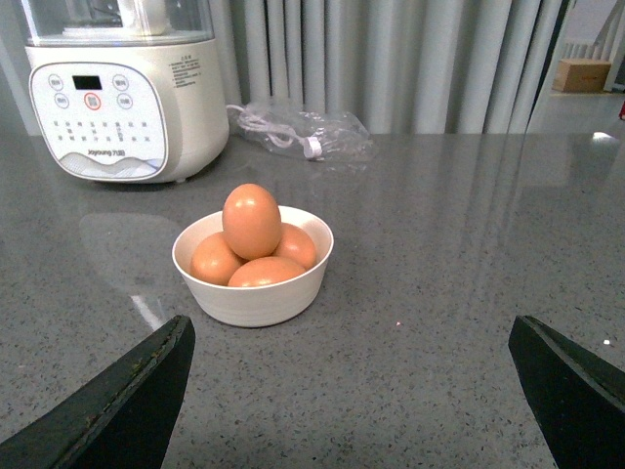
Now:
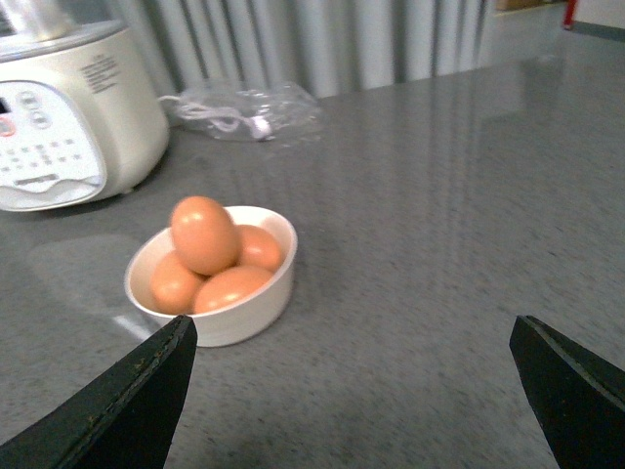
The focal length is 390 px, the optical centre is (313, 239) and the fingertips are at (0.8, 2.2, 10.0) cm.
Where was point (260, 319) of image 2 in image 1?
[285, 309]
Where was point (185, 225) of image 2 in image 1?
[238, 208]
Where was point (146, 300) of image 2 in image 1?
[187, 268]
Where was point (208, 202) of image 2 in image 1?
[263, 192]
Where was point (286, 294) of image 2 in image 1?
[313, 293]
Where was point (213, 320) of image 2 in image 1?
[243, 298]
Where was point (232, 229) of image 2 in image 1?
[279, 222]
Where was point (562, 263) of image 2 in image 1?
[586, 319]
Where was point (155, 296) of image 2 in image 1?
[196, 266]
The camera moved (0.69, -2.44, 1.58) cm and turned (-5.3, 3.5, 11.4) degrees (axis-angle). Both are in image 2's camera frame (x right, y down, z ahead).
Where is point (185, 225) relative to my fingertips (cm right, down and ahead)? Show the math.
Match in image 1: (238, 208)
Lens distortion: small
Corrected for the turn = (238, 208) rotated by (5.3, -3.5, -11.4) degrees = (204, 189)
Parallax in y = 189 − 225 = -36 px
Pixels from centre = 189 − 239 = -50 px
Depth = (focal length × move down − pixels from centre × move ahead) / parallax = (390 × (-2.44) − (-50) × 1.58) / (-36) = (-951.6 − (-79)) / (-36) = -872.6 / (-36) = 24.2 cm
Right of the camera = (x − centre x) × depth / focal length = (185 − 313) × 24.2 / 390 = -7.9 cm
Down from the camera = (y − centre y) × depth / focal length = (225 − 239) × 24.2 / 390 = -0.9 cm
Offset = (right, down, depth) − fingertips = (-7.9, -0.9, 24.2) − (0.8, 2.2, 10.0) = (-8.7, -3.1, 14.2) cm
Between the fingers? no
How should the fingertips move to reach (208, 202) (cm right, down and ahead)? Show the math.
Match in image 1: (263, 192)
Lens distortion: small
Corrected for the turn = (263, 192) rotated by (5.3, -3.5, -11.4) degrees = (226, 168)
Parallax in y = 168 − 202 = -34 px
Pixels from centre = 168 − 239 = -71 px
Depth = (focal length × move down − pixels from centre × move ahead) / parallax = (390 × (-2.44) − (-71) × 1.58) / (-34) = (-951.6 − (-112.18)) / (-34) = -839.42 / (-34) = 24.7 cm
Right of the camera = (x − centre x) × depth / focal length = (208 − 313) × 24.7 / 390 = -6.7 cm
Down from the camera = (y − centre y) × depth / focal length = (202 − 239) × 24.7 / 390 = -2.3 cm
Offset = (right, down, depth) − fingertips = (-6.7, -2.3, 24.7) − (0.8, 2.2, 10.0) = (-7.5, -4.5, 14.7) cm
Between the fingers? no
